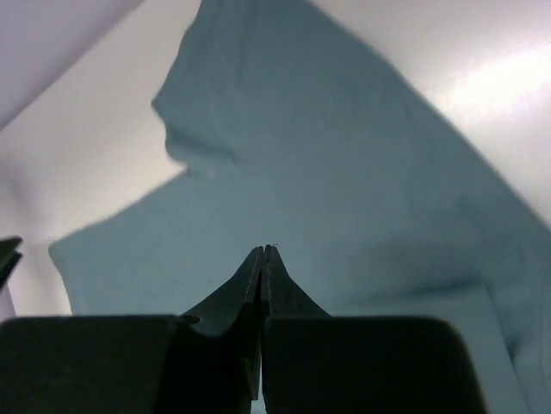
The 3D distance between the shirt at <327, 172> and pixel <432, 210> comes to 88 mm.
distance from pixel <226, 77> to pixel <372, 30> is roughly 143 mm
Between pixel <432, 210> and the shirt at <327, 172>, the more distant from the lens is the shirt at <327, 172>.
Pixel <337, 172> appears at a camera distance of 286 mm.
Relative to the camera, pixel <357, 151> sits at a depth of 274 mm.
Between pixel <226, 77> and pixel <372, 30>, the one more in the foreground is pixel <372, 30>.
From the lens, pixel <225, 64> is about 330 mm away.
